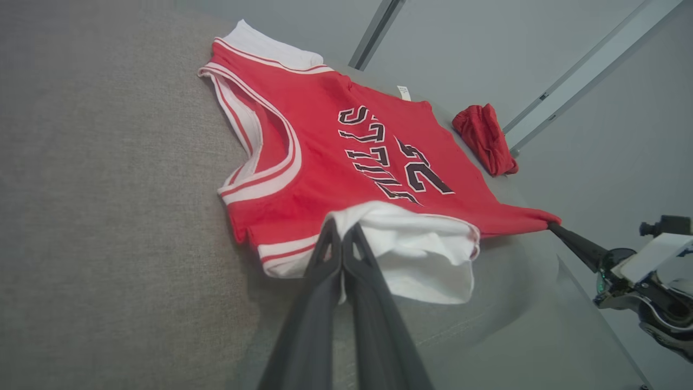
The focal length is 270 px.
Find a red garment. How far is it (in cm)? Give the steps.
Location: (475, 122)
Endpoints: (469, 107), (497, 175)
Apparent size = √((497 − 469)² + (175 − 107)²) = 74 px
Physical size ≈ 14.9 cm
Depth = focal length × physical size / apparent size = 270 × 14.9 / 74 = 54.4 cm
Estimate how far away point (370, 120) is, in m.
0.320
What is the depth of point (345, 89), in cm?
33.1
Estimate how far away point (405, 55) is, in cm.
85.8
